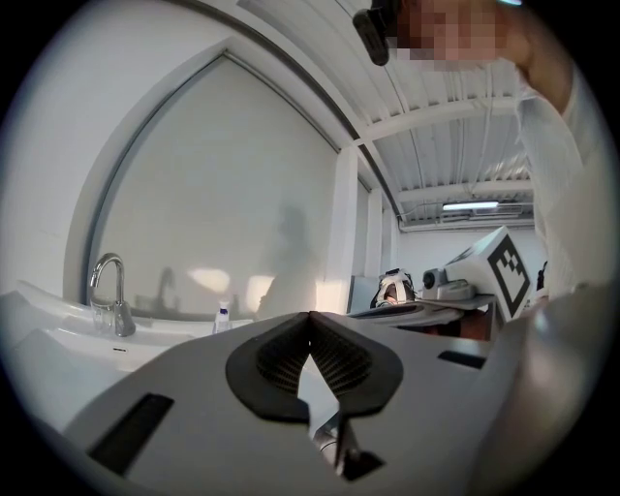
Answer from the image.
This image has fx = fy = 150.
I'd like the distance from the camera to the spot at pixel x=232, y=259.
68.2cm
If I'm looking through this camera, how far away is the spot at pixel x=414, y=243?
331.5cm
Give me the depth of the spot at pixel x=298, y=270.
103.0cm
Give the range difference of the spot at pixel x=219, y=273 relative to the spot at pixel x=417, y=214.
-250.9cm
